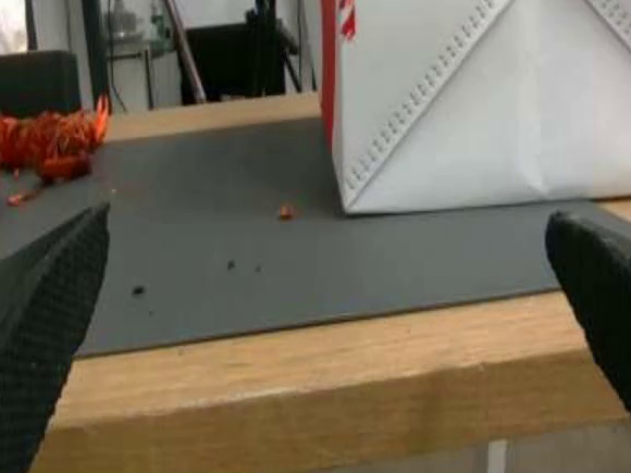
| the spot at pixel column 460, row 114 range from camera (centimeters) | 26 |
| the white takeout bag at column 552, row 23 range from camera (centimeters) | 26 |
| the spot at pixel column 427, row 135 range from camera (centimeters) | 27 |
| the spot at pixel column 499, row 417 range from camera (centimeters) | 17 |
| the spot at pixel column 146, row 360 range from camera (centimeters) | 18 |
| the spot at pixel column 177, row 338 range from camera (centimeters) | 18 |
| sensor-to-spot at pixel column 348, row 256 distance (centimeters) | 23 |
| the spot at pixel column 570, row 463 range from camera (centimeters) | 141 |
